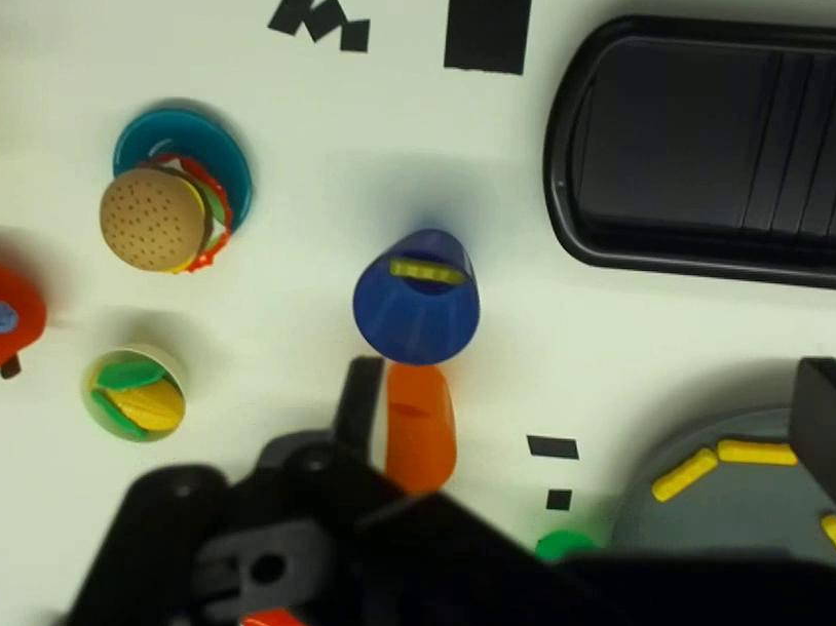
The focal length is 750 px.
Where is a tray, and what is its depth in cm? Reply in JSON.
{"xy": [674, 143], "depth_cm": 47.5}
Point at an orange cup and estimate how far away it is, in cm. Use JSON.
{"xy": [424, 433], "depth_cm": 52.3}
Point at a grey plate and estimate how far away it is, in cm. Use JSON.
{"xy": [719, 517], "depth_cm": 57.3}
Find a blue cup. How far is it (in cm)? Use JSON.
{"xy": [415, 320], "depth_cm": 50.9}
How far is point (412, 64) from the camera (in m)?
0.48
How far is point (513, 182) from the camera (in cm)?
50.3
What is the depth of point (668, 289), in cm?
51.5
